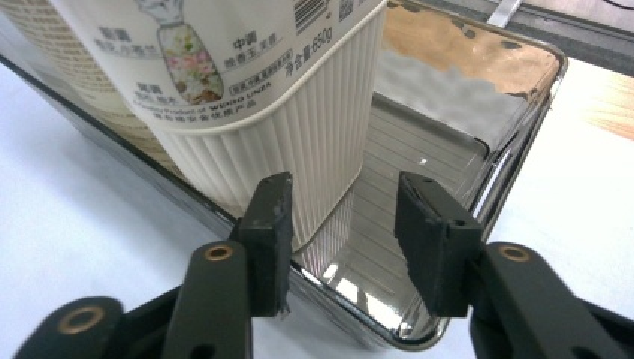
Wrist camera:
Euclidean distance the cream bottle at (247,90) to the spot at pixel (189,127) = 1.8 cm
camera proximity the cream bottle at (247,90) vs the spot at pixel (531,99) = the cream bottle at (247,90)
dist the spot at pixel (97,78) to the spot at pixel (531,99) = 19.7 cm
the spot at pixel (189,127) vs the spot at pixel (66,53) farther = the spot at pixel (66,53)
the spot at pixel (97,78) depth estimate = 11.6 cm
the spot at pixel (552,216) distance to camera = 19.0 cm
